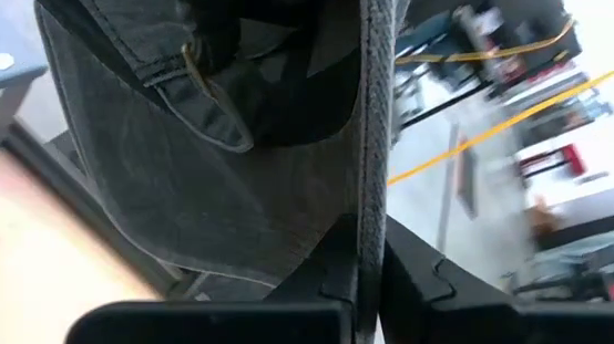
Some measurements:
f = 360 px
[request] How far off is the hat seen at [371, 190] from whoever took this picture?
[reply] 7.4 centimetres
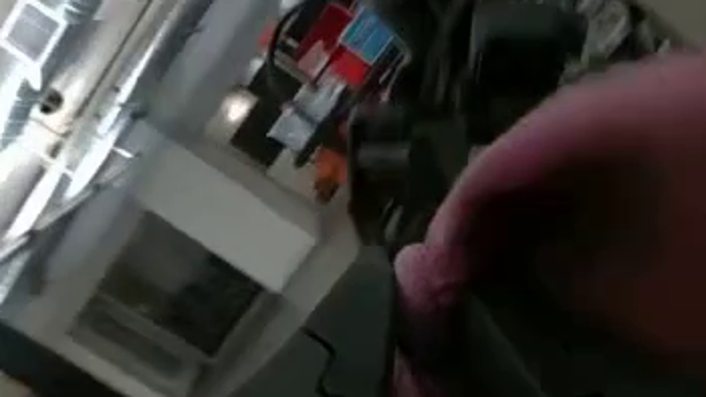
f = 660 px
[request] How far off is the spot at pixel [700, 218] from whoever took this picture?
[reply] 8.3 centimetres
